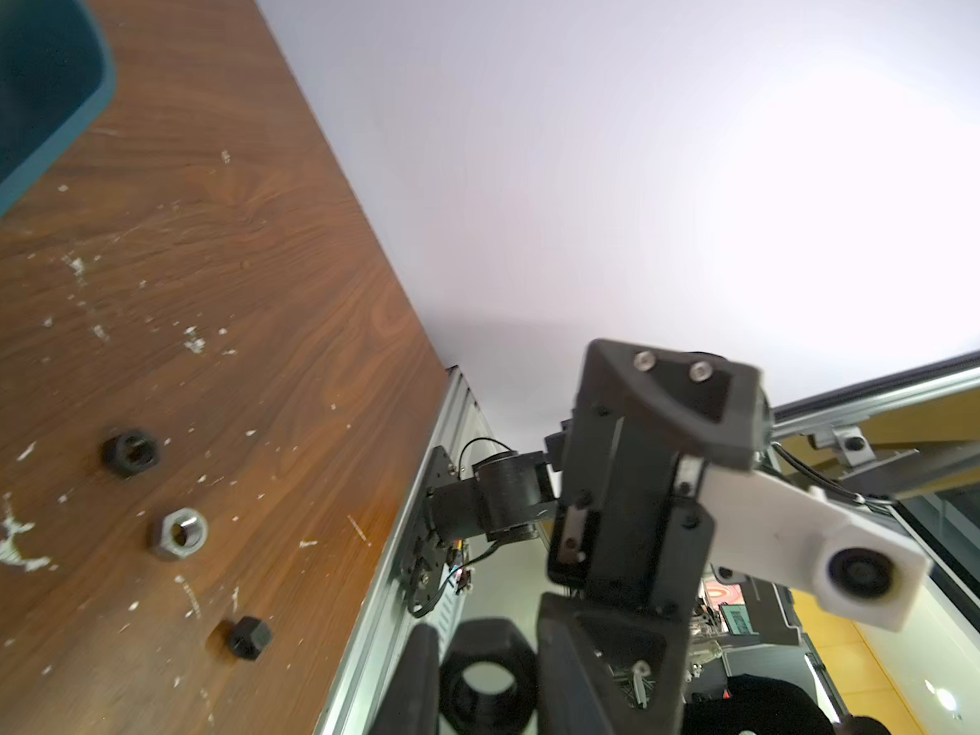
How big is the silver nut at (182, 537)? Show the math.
Actual size ≈ 2.5 cm
Edges: (165, 515), (194, 552)
Apparent size = √((194 - 165)² + (552 - 515)²) = 47 px
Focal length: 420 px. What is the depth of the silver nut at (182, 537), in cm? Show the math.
Depth = focal length · actual size / apparent size = 420 · 2.5 / 47 = 22.3 cm
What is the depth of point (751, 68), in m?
0.485
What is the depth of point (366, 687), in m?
0.330
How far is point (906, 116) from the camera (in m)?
0.485
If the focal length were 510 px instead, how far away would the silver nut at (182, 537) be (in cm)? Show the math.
Depth = focal length · actual size / apparent size = 510 · 2.5 / 47 = 27.1 cm
